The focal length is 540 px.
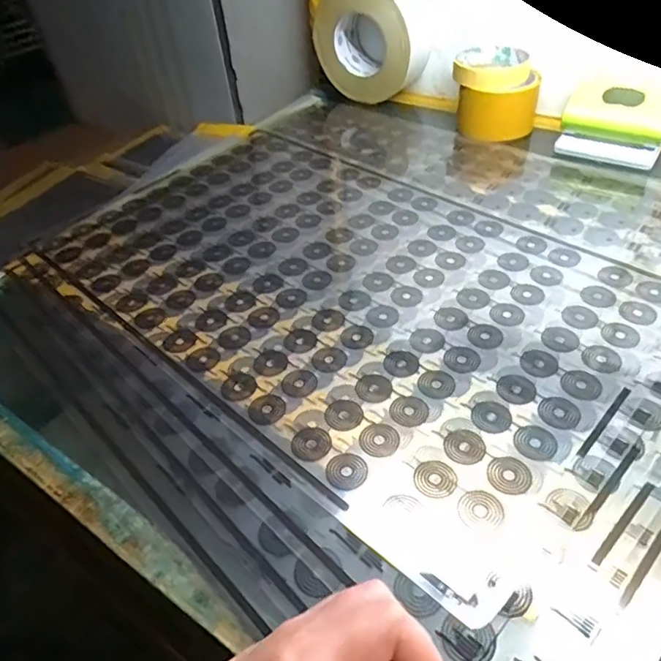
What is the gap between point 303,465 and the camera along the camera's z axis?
32.8 centimetres

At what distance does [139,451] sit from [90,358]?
11.2cm

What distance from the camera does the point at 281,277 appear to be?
0.469m

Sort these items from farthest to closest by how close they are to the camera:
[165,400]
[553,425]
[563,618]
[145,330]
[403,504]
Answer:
1. [145,330]
2. [165,400]
3. [553,425]
4. [403,504]
5. [563,618]

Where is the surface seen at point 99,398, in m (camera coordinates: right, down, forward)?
(-0.169, 0.050, 0.396)

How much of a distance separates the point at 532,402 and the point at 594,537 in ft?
0.298

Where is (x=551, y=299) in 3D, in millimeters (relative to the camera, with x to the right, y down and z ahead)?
(171, -24, 418)

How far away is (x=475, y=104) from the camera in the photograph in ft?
2.033

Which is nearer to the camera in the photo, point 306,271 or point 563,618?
point 563,618

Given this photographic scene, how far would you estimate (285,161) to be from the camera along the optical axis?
0.622m

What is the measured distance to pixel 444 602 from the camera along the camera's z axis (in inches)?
10.34

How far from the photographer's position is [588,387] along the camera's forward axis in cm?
35.4

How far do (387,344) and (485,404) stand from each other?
8.4cm

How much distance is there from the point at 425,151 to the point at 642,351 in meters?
0.349

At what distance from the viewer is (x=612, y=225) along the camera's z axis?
1.573 feet

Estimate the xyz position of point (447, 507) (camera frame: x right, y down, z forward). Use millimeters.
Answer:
(65, 98, 299)

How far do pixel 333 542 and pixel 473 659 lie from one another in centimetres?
8.6

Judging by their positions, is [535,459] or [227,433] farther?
[227,433]

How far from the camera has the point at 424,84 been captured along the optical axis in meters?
0.716

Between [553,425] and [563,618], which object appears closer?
[563,618]

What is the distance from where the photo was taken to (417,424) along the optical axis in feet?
1.131

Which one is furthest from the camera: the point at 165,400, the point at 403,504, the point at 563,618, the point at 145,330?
the point at 145,330

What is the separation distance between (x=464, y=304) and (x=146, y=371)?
0.808ft
